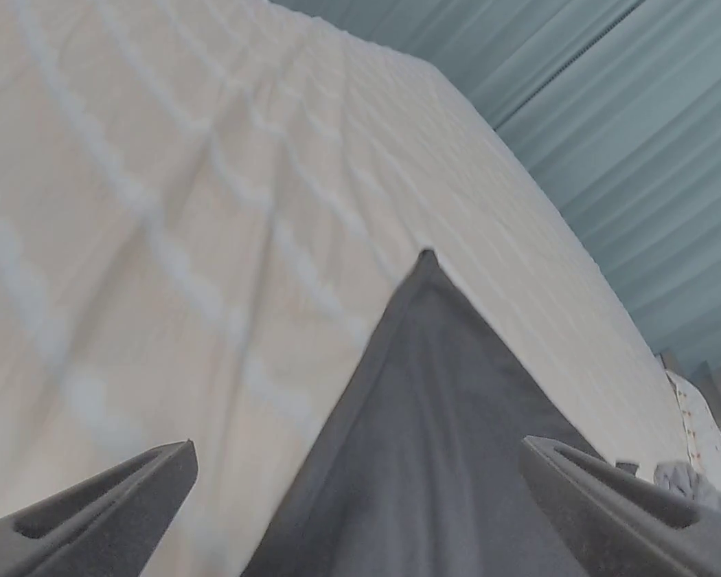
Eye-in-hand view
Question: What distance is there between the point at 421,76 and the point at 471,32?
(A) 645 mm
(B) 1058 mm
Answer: A

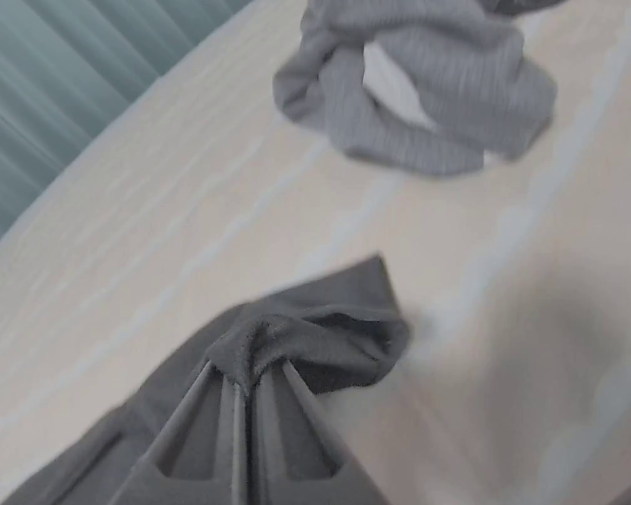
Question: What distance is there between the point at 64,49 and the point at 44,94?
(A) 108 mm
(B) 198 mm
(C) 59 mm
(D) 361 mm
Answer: B

